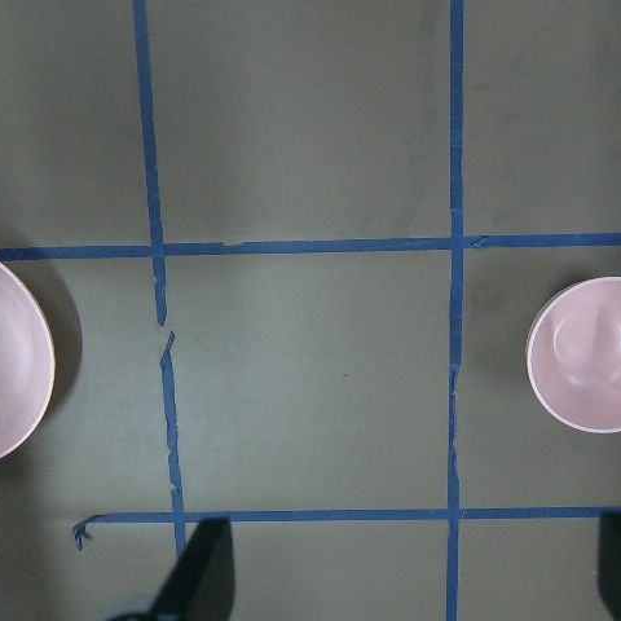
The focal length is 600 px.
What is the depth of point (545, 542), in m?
0.53
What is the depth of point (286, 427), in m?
0.52
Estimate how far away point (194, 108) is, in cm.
47.1
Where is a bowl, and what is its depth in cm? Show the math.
Location: (607, 349)
Edge pixels: (608, 277), (608, 432)
Size in pixels = 432 - 277 = 155 px
Actual size ≈ 11.9 cm
Distance from the camera = focal length · actual size / size in pixels = 600 · 11.9 / 155 = 46.1 cm
